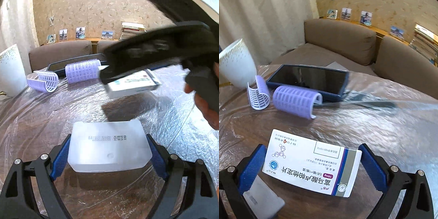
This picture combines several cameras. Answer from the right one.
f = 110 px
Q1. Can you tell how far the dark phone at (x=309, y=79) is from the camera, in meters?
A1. 0.20 m

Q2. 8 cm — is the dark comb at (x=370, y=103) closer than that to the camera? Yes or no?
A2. No

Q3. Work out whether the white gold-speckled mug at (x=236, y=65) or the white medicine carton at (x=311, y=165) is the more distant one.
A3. The white gold-speckled mug

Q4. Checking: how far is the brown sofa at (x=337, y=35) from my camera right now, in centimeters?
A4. 93 cm

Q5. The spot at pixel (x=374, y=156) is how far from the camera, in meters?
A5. 0.09 m

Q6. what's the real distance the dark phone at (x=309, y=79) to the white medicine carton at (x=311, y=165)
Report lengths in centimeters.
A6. 15 cm

